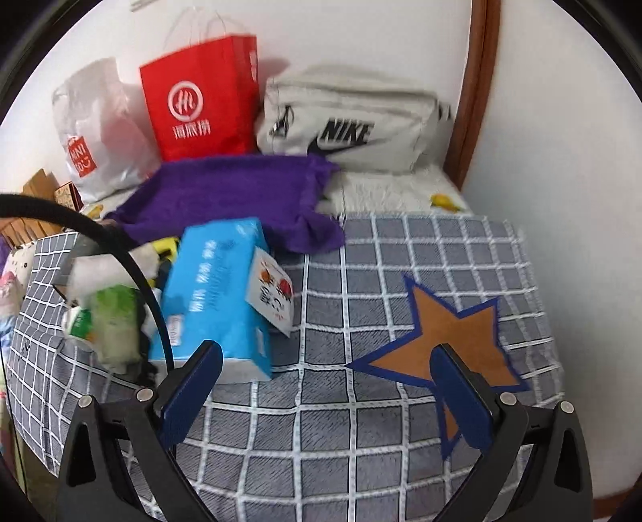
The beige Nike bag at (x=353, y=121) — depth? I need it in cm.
36.5 cm

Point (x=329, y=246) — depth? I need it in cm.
29.6 cm

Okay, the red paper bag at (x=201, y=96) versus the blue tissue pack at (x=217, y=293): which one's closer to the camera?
the blue tissue pack

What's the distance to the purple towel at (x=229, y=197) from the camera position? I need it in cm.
36.4 cm

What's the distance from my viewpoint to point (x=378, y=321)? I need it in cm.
23.8 cm

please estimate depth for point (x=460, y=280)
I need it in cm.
27.2 cm

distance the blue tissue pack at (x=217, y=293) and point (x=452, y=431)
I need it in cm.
23.4 cm

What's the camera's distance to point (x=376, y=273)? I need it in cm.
27.7 cm

